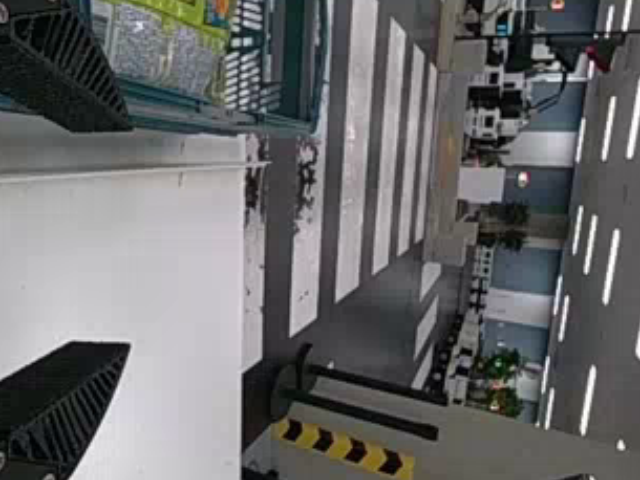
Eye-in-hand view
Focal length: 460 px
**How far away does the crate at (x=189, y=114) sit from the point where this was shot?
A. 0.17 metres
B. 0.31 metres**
B.

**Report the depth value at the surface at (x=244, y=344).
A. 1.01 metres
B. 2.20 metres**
B.

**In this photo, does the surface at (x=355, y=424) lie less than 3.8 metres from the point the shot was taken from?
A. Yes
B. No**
A.

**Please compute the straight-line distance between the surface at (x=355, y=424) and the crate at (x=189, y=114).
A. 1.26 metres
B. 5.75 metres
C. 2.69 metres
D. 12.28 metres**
C.

